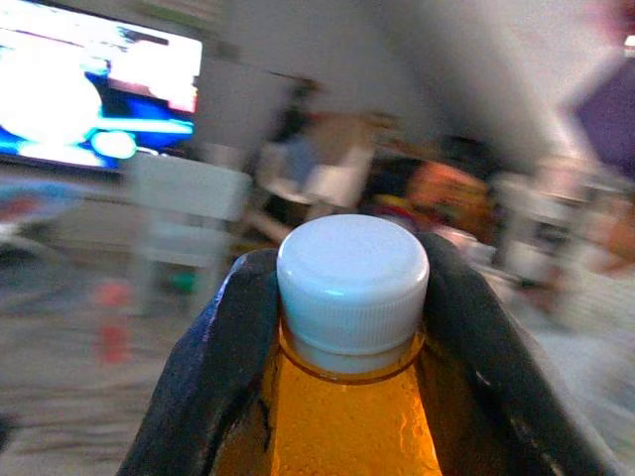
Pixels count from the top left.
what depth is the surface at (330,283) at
About 2.6 inches

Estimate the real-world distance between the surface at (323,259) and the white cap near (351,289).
About 0.4 inches

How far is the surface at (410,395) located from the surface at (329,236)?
About 1.3 inches

